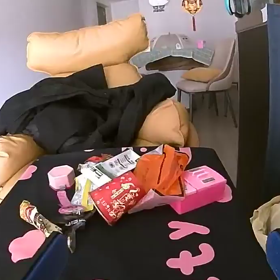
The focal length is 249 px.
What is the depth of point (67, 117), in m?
0.77
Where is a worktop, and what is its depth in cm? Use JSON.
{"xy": [128, 264], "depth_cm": 34.7}
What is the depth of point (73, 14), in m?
3.63
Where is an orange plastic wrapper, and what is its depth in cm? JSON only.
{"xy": [165, 169], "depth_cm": 46.1}
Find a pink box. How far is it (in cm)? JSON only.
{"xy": [201, 187], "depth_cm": 45.4}
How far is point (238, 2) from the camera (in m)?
0.77
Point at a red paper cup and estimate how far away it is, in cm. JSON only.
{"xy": [115, 199], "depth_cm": 40.0}
